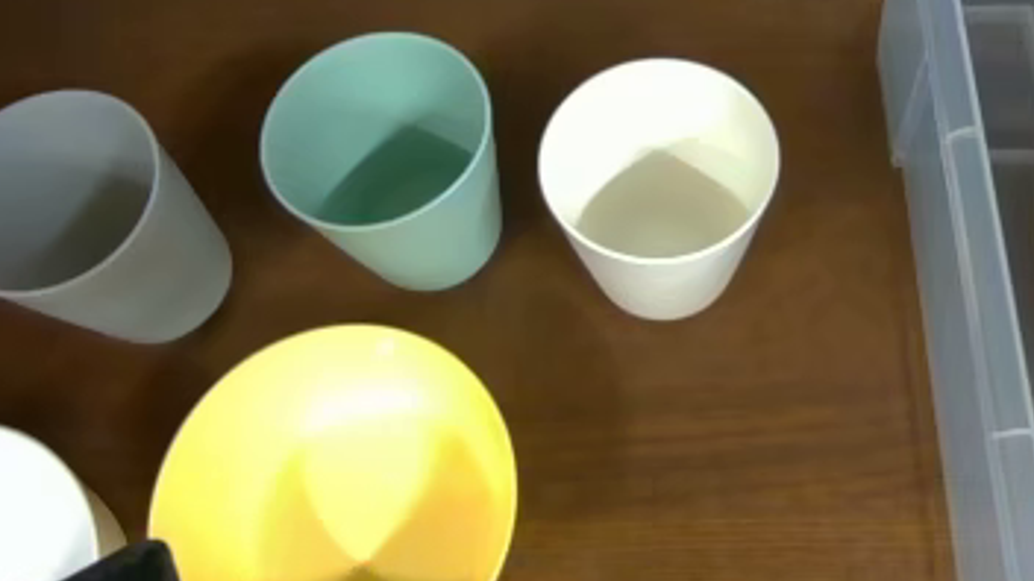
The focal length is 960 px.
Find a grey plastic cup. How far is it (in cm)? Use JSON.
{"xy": [74, 233], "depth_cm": 36.0}
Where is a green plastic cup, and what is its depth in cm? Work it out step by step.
Pixel: (380, 121)
Opposite edges: (368, 37), (388, 280)
Size in the image = sqrt((388 - 368)^2 + (280 - 37)^2) = 244 px
Actual size ≈ 8.7 cm
Distance from the camera = focal length * actual size / size in the image = 960 * 8.7 / 244 = 34.2 cm
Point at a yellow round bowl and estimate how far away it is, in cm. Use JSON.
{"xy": [336, 485], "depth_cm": 35.0}
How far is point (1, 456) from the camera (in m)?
0.324
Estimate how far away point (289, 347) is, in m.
0.327
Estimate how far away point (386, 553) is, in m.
0.341
